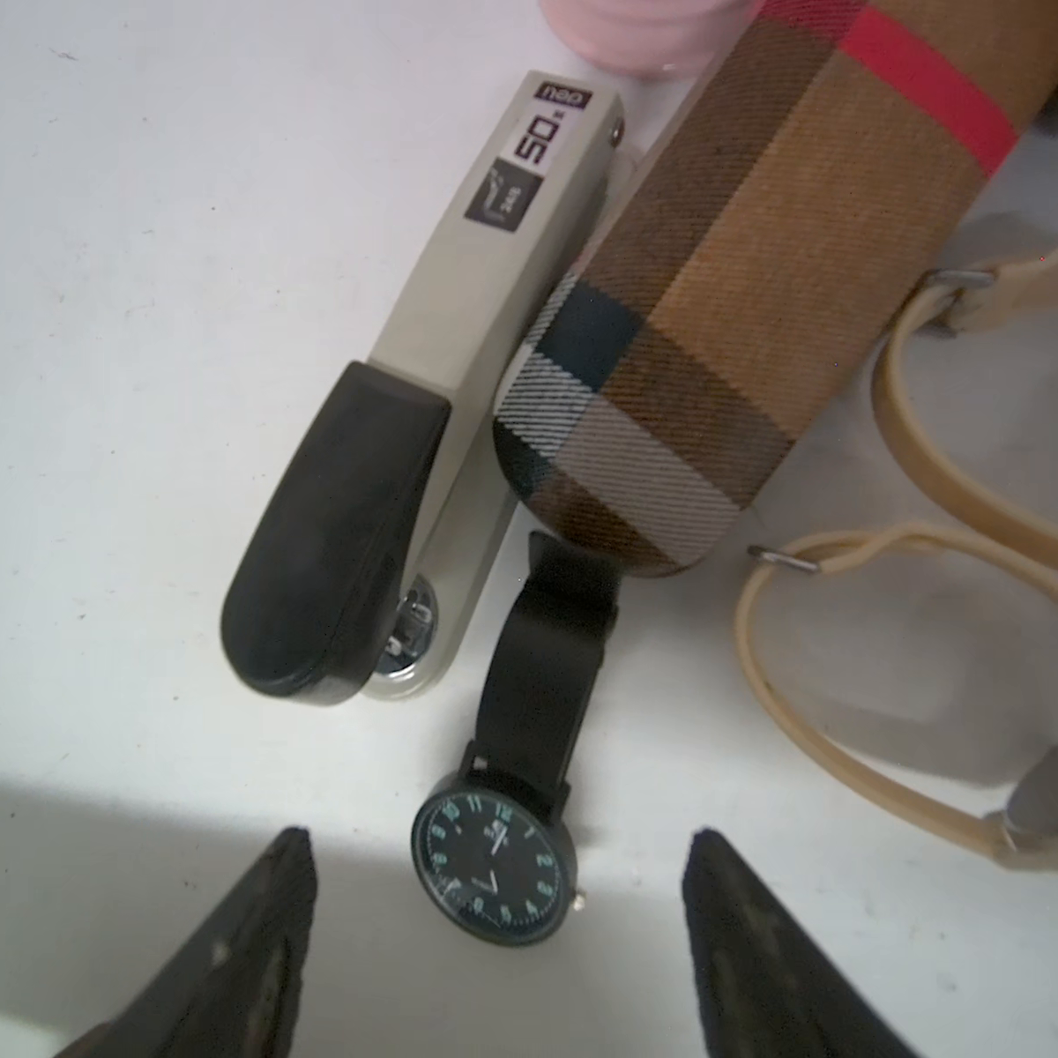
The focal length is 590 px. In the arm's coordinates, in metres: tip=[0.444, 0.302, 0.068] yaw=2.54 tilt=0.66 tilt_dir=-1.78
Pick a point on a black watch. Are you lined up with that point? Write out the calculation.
Black watch: at (495, 870)
Spot straight below the gripper: (545, 793)
Gap right in the picture ≈ -0.014 m
Gap up in the picture ≈ -0.020 m
Picture right, in the arm's axes = (cos(yaw), sin(yaw)) = (cos(2.54), sin(2.54)) = (-0.824, 0.566)
Picture up, in the arm's axes = (-sin(yaw), cos(yaw)) = (-0.566, -0.824)
Move = gap right * picture right + gap up * picture up = -0.014 * (-0.824, 0.566) + (-0.020) * (-0.566, -0.824) = (0.023, 0.009) m
Target = tip + move = (0.444, 0.302) + (0.023, 0.009) = (0.467, 0.311) m
Length of the move = sqrt(0.023^2 + 0.009^2) = 0.025 m
Lined up (within 0.02 m)? 0.025 >= 0.02, so no
